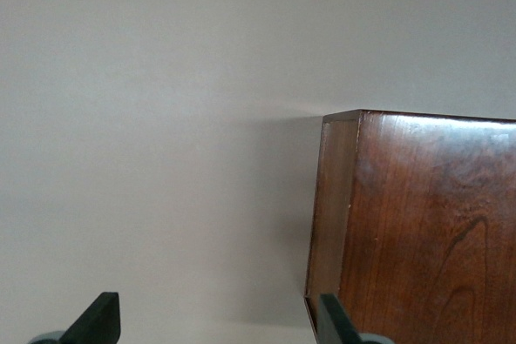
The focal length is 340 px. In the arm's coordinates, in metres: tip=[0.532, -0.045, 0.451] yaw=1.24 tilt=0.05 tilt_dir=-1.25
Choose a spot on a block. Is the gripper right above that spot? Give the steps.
Block: at (414, 237)
Going straight down, the gripper lands at: (245, 187)
Gap right in the picture ≈ 0.209 m
Gap up in the picture ≈ -0.034 m
Picture right, in the arm's axes = (cos(yaw), sin(yaw)) = (cos(1.24), sin(1.24)) = (0.325, 0.946)
Picture up, in the arm's axes = (-sin(yaw), cos(yaw)) = (-0.946, 0.325)
Move = gap right × picture right + gap up × picture up = 0.209 × (0.325, 0.946) + (-0.034) × (-0.946, 0.325) = (0.100, 0.187) m
Target = tip + move = (0.532, -0.045) + (0.100, 0.187) = (0.632, 0.142) m
Distance to move = √(0.100² + 0.187²) = 0.212 m
Lined up (within 0.02 m)? 0.212 ≥ 0.02, so no
